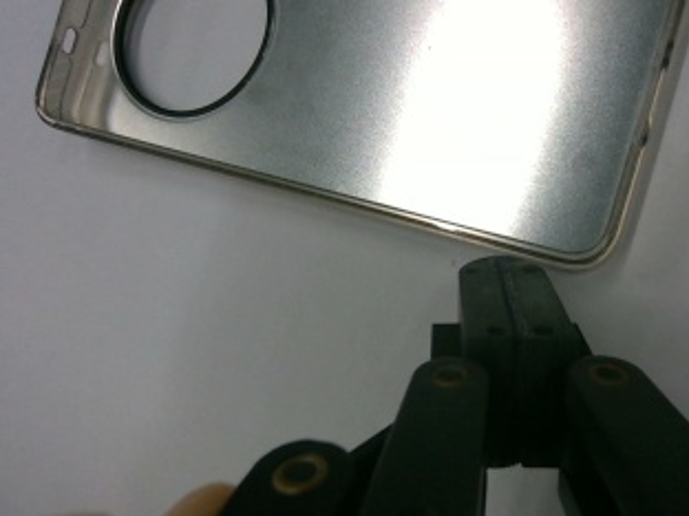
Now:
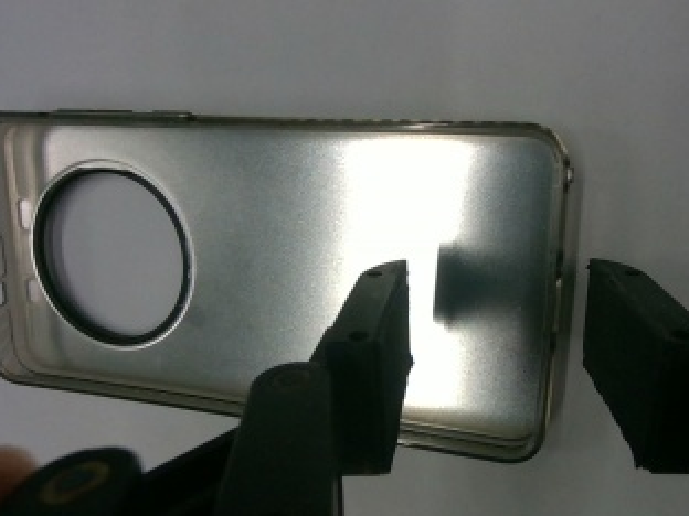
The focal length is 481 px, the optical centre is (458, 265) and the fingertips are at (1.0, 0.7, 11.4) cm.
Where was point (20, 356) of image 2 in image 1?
[65, 108]
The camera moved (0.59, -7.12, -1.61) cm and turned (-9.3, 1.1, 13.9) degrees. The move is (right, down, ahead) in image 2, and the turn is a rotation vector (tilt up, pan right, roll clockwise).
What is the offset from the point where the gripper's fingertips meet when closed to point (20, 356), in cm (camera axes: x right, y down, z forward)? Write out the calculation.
In image 1: (65, 108)
Lens distortion: small
With the camera's turn undone = (65, 108) rotated by (9.3, -1.1, -13.9) degrees = (-10, 124)
Disparity in y = 124 - 356 = -232 px
Pixels from centre = 124 - 265 = -141 px
Depth = (focal length * move down - pixels from centre * move ahead) / disparity = (481 * (-7.12) - (-141) * (-1.61)) / (-232) = (-3424.72 - 227.01) / (-232) = -3651.73 / (-232) = 15.7 cm
Right of the camera: about -14.5 cm
Down from the camera: about 3.0 cm
Offset = (right, down, depth) - fingertips = (-14.5, 3.0, 15.7) - (1.0, 0.7, 11.4) = (-15.5, 2.3, 4.3) cm
Would closing now pinch that exact spot? no
